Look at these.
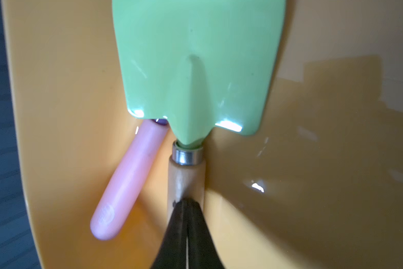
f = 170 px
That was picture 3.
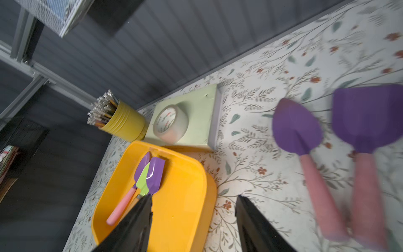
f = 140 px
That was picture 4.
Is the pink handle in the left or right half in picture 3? left
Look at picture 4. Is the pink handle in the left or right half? right
